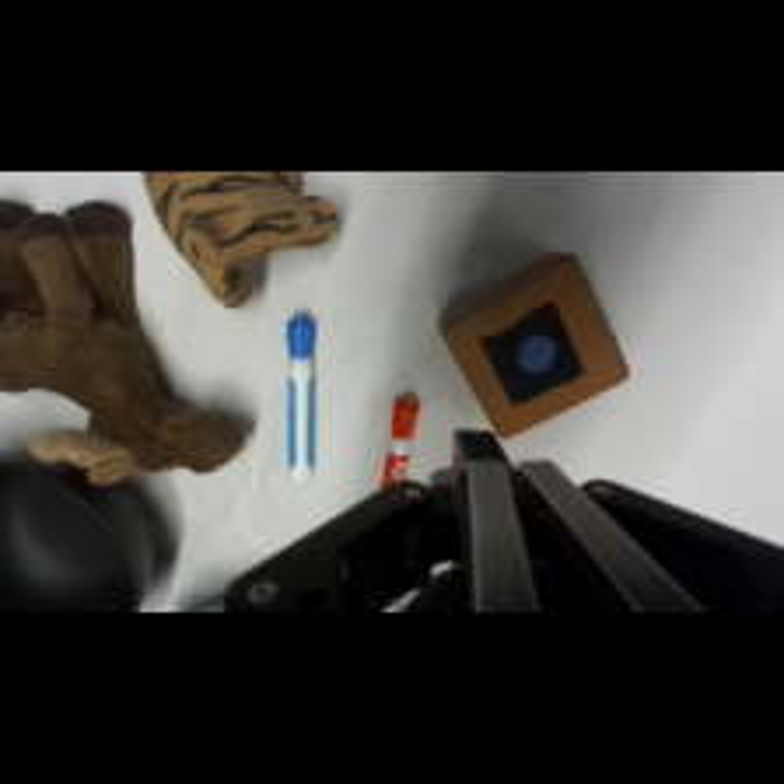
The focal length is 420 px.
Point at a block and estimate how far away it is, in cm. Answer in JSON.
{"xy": [533, 348], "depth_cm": 25.5}
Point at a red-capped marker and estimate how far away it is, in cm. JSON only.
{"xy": [407, 411], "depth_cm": 29.6}
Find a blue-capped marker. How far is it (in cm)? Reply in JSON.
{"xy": [299, 327], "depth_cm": 28.3}
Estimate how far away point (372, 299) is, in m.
0.288
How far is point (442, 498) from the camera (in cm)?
11.7
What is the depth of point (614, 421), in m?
0.305
